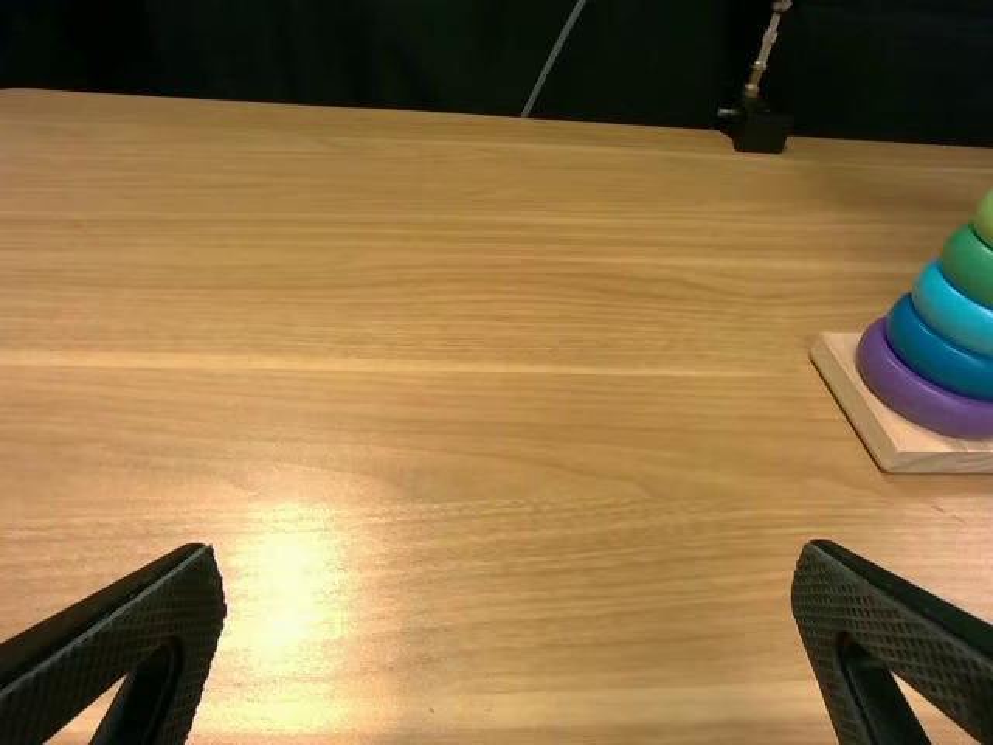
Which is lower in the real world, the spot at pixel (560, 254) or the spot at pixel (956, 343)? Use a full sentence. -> The one that's lower is the spot at pixel (560, 254).
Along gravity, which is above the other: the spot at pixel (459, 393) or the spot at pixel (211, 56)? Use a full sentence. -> Of the spot at pixel (459, 393) and the spot at pixel (211, 56), the spot at pixel (211, 56) is higher.
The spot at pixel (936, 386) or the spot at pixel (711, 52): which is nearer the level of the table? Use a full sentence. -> Of the spot at pixel (936, 386) and the spot at pixel (711, 52), the spot at pixel (936, 386) is lower.
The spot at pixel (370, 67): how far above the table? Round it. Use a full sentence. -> Relative to the table, the height of the spot at pixel (370, 67) is 0.03 meters.
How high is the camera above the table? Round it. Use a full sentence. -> The lens's height over the table is 0.21 meters.
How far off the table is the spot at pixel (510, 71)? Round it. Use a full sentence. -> Relative to the table, the height of the spot at pixel (510, 71) is 0.04 meters.
